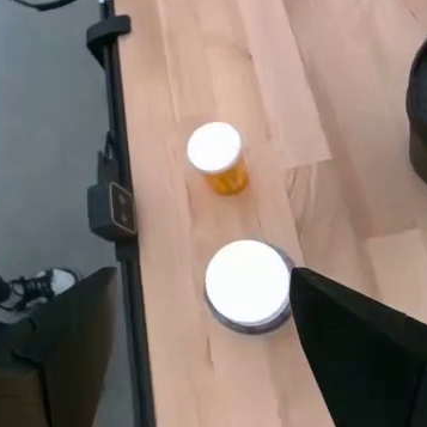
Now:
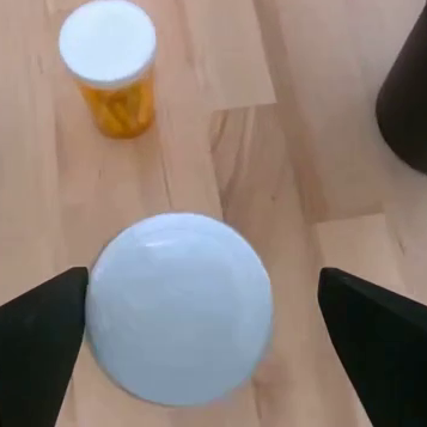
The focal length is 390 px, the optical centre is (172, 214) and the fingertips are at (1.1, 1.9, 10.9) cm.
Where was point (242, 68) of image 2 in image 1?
[305, 137]
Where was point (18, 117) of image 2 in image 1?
[164, 188]
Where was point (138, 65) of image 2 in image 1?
[231, 158]
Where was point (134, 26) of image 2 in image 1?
[228, 139]
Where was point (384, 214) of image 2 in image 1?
[419, 229]
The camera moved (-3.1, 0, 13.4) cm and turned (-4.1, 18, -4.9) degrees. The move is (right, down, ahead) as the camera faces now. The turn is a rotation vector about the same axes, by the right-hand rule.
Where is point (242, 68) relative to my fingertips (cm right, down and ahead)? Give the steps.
Match in image 1: (305, 137)
Lens distortion: small
With the camera's turn undone = (305, 137) rotated by (4.1, -18, 4.9) degrees = (186, 119)
Parallax in x = 186 - 242 = -56 px
Pixels from centre = 186 - 172 = 14 px
Depth = (focal length * move right - pixels from centre * move ahead) / parallax = (390 * (-3.1) - 14 * 13.4) / (-56) = (-1209 - 187.6) / (-56) = -1396.6 / (-56) = 24.9 cm
Right of the camera = (x - centre x) * depth / focal length = (242 - 172) * 24.9 / 390 = 4.5 cm
Down from the camera = (y - centre y) * depth / focal length = (68 - 214) * 24.9 / 390 = -9.3 cm
Offset = (right, down, depth) - fingertips = (4.5, -9.3, 24.9) - (1.1, 1.9, 10.9) = (3.4, -11.2, 14.0) cm
Between the fingers? no
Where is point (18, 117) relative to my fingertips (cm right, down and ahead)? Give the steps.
Match in image 1: (164, 188)
Lens distortion: small
With the camera's turn undone = (164, 188) rotated by (4.1, -18, 4.9) degrees = (40, 151)
Parallax in y = 151 - 117 = 34 px
Pixels from centre = 151 - 214 = -63 px
Depth = (focal length * move down - pixels from centre * move ahead) / parallax = (390 * 0 - (-63) * 13.4) / 34 = (0 - (-844.2)) / 34 = 844.2 / 34 = 24.8 cm
Right of the camera = (x - centre x) * depth / focal length = (18 - 172) * 24.8 / 390 = -9.8 cm
Down from the camera = (y - centre y) * depth / focal length = (117 - 214) * 24.8 / 390 = -6.2 cm
Offset = (right, down, depth) - fingertips = (-9.8, -6.2, 24.8) - (1.1, 1.9, 10.9) = (-10.9, -8.1, 13.9) cm
Between the fingers? no
